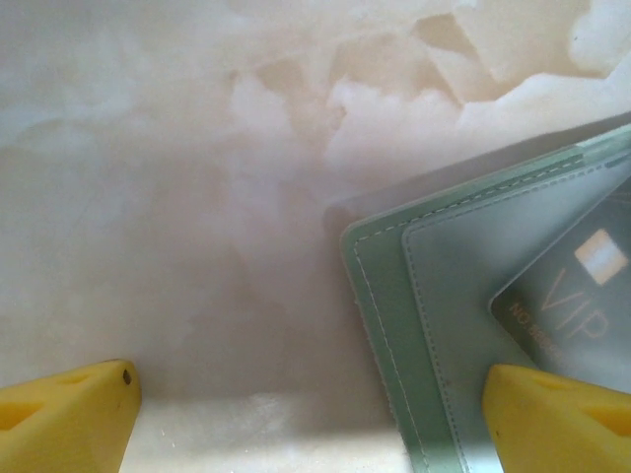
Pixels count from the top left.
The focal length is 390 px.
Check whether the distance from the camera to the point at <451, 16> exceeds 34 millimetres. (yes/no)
yes
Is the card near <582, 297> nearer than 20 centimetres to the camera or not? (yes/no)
yes
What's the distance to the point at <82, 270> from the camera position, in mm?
89 millimetres
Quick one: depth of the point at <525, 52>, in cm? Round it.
9 centimetres
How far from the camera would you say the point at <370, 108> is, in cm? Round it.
9 centimetres
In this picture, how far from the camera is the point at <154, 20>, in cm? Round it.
8 centimetres
